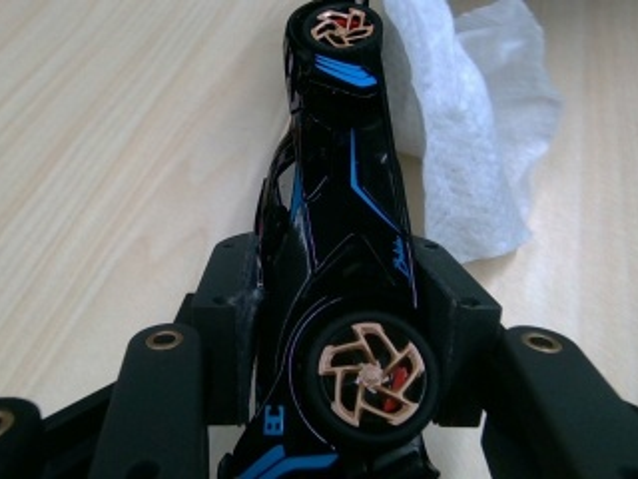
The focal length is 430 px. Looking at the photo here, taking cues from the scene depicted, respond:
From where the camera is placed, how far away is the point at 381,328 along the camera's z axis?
0.074 metres

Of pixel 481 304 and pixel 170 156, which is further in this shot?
pixel 170 156

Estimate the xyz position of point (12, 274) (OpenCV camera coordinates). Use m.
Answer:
(-0.118, 0.013, 0.158)

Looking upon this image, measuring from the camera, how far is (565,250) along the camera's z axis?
0.153m

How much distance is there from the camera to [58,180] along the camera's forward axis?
0.180m

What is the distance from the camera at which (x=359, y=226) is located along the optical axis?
0.088 m

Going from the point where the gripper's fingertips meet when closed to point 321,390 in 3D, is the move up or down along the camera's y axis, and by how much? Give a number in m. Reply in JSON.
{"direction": "down", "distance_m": 0.017}

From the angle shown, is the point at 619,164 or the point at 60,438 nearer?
the point at 60,438

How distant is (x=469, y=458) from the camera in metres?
0.115

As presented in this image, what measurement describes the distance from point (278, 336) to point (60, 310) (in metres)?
0.110

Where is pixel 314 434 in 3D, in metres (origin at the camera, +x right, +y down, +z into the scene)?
(-0.001, 0.032, 0.071)

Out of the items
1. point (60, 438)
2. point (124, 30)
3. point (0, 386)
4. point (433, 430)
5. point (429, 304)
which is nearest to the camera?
point (60, 438)

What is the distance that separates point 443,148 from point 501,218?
1.65 inches

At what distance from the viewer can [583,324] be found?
0.459 feet

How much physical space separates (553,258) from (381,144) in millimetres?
90

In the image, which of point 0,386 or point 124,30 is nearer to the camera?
point 0,386

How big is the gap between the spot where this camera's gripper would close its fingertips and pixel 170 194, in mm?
89

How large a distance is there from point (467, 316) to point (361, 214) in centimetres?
2.9

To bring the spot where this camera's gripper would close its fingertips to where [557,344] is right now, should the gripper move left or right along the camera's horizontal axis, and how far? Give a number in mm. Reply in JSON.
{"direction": "right", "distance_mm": 36}

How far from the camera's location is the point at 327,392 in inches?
2.80

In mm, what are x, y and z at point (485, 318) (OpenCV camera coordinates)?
(27, 13, 73)

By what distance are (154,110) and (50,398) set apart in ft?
0.427

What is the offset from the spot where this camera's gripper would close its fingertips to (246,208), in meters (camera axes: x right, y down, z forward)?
(-0.030, -0.020, 0.054)

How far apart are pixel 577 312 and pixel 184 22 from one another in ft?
0.753

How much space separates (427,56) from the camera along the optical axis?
4.20 inches

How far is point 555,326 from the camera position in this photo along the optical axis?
5.52 inches

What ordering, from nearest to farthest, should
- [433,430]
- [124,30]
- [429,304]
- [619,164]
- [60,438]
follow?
[60,438] < [429,304] < [433,430] < [619,164] < [124,30]
